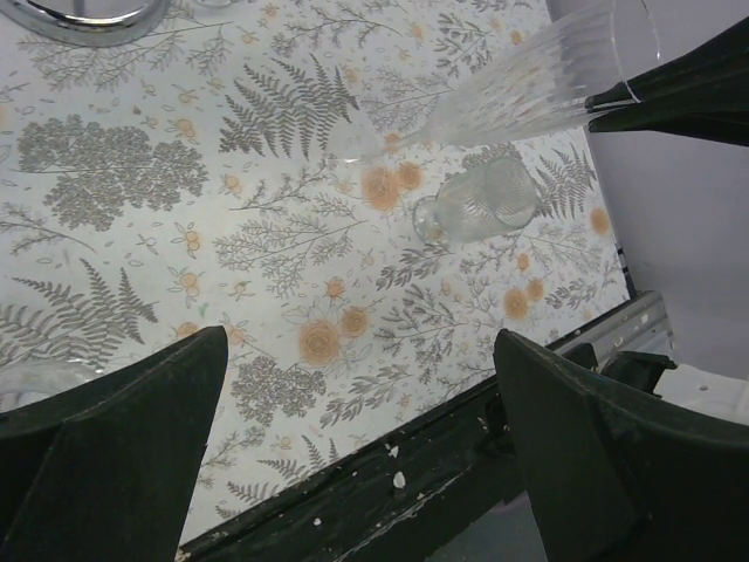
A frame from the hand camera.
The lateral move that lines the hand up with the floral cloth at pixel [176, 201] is one hundred fifty-six millimetres to the left.
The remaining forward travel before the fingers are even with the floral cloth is two hundred eleven millimetres.
